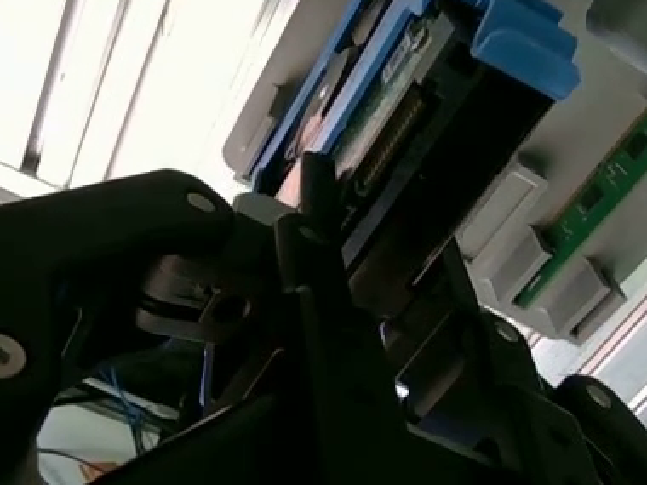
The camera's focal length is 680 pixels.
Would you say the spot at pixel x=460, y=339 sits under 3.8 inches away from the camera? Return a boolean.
False
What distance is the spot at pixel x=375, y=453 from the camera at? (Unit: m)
0.076 metres.
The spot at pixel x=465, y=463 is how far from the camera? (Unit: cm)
8.8 centimetres.
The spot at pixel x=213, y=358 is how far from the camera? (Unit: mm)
112 millimetres.
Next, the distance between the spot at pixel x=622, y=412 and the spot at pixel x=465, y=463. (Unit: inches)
1.9 inches.
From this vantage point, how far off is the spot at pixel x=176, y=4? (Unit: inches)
11.7 inches.
